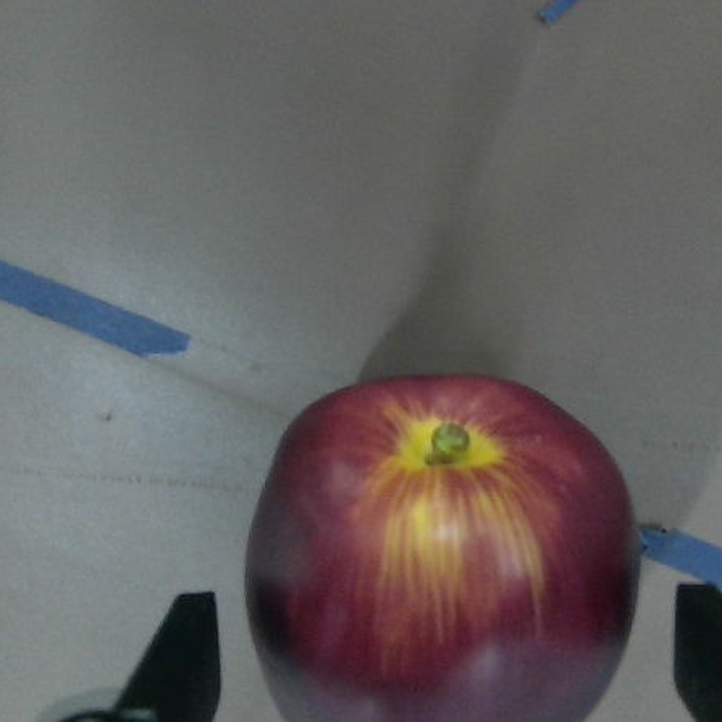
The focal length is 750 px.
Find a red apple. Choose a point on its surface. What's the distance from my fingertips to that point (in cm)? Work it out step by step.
Where the fingertips would meet: at (441, 604), depth ≈ 16.0 cm
Red apple: at (444, 548), depth ≈ 11.5 cm
Ahead = object depth - fingertip depth = 11.5 - 16.0 = -4.5 cm
Right of the fingertips ≈ -0.3 cm
Down from the fingertips ≈ -2.5 cm
Straight-line distance = sqrt(ahead^2 + right^2 + down^2) = sqrt((-4.5)^2 + (-0.3)^2 + (-2.5)^2) = 5.2 cm
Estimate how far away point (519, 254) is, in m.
0.167
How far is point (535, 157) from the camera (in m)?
0.161
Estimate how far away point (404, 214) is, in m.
0.168
